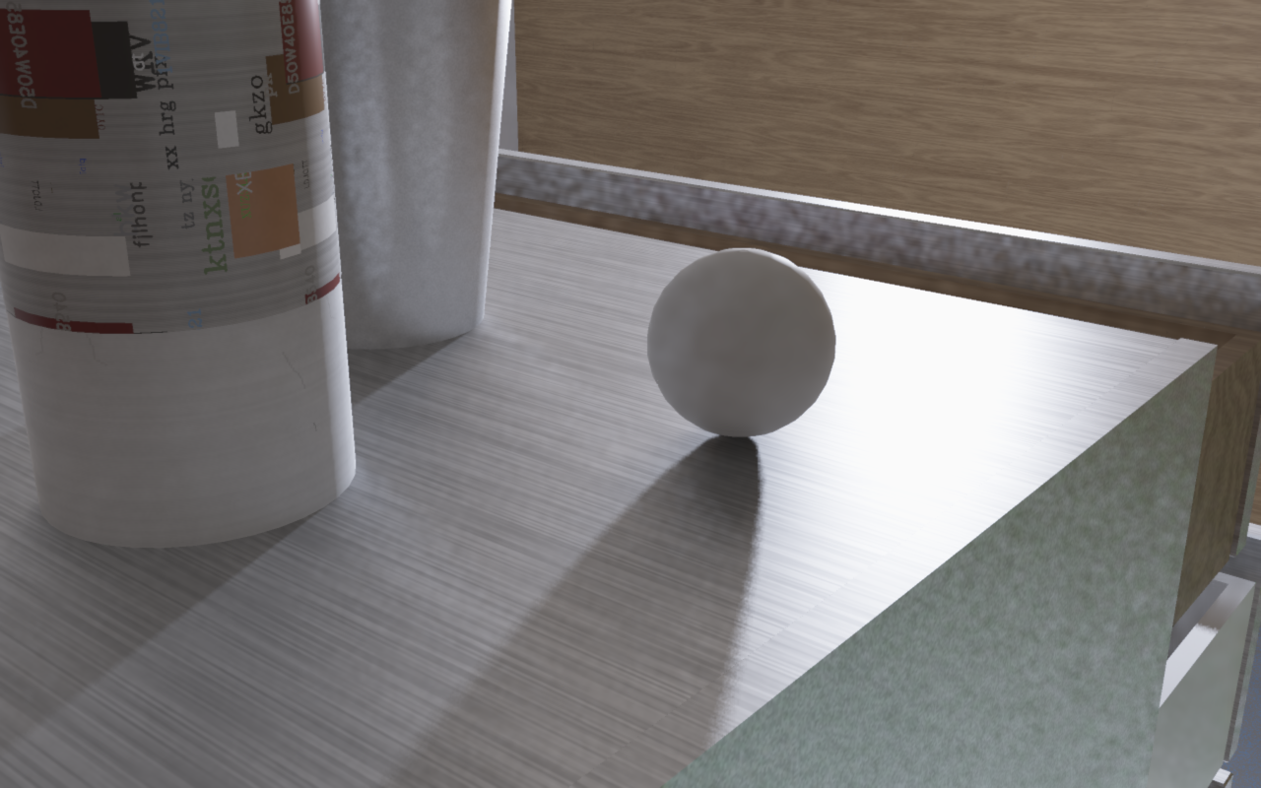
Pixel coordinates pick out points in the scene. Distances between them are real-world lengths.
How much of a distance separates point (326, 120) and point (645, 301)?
0.501 ft

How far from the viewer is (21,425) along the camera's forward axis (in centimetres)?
29.3

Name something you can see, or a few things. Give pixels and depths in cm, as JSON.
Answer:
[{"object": "ball", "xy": [741, 343], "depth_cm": 26.3}]

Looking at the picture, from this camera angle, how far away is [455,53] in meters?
0.318

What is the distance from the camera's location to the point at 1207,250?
9.856 feet

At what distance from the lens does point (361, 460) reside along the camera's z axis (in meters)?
0.275

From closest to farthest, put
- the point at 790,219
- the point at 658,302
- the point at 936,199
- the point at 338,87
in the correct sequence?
the point at 658,302 → the point at 338,87 → the point at 790,219 → the point at 936,199

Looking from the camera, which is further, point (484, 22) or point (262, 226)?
point (484, 22)

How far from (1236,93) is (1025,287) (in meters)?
2.705

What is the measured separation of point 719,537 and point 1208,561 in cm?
28.5

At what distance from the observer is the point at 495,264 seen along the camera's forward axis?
420mm

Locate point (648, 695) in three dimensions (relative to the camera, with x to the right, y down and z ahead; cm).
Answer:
(0.3, 4.4, 19.4)

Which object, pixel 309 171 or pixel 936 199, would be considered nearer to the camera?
pixel 309 171

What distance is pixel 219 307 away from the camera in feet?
0.744

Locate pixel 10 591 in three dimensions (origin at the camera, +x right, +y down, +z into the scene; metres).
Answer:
(-0.104, 0.033, 0.223)

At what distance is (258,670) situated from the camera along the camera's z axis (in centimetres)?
20.0

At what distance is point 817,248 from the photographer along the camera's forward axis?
559mm

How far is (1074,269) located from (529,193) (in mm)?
273
